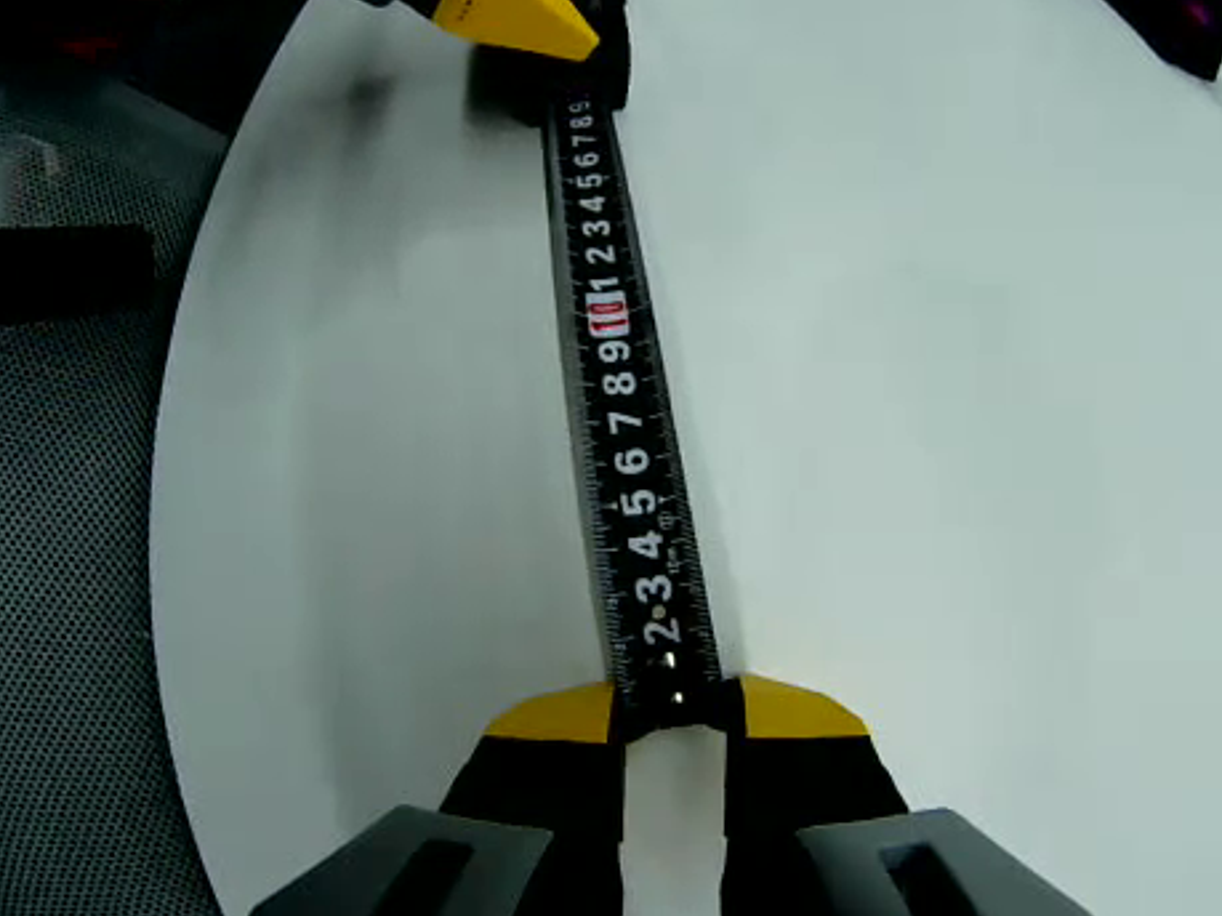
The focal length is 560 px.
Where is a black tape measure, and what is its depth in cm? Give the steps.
Pixel: (645, 549)
Opposite edges: (574, 420), (668, 402)
Span in the image = √((668 − 574)² + (420 − 402)²) = 96 px
Real span ≈ 2.2 cm
Depth = focal length × real span ÷ span in the image = 560 × 2.2 ÷ 96 = 12.8 cm
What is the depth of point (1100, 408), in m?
0.144
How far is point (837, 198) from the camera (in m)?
0.168
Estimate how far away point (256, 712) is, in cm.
12.1
